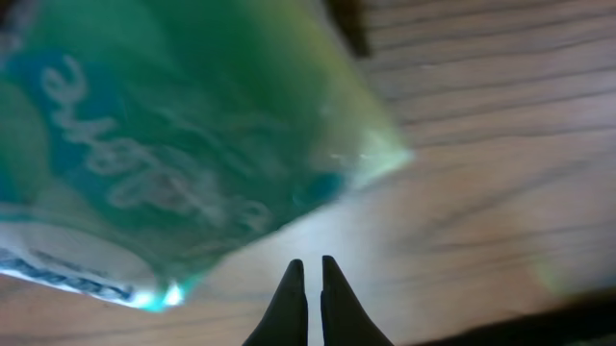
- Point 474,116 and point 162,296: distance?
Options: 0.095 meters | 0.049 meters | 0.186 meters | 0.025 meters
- 0.095 meters
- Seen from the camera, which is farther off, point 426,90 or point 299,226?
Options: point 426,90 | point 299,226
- point 299,226
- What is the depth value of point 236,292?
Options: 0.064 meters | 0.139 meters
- 0.139 meters
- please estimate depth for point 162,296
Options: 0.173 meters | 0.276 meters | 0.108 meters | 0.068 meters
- 0.068 meters
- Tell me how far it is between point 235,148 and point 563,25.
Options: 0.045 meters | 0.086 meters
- 0.086 meters
